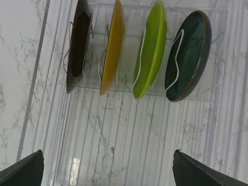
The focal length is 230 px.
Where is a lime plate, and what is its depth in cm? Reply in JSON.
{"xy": [151, 43], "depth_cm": 31.3}
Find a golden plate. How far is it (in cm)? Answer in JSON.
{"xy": [112, 46], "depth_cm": 30.4}
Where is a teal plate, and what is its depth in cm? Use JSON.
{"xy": [187, 54], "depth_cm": 33.8}
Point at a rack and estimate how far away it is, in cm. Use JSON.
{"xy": [116, 143], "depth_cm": 43.3}
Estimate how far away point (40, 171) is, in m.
0.143
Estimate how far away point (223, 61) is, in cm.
41.5
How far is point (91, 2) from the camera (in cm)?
47.5
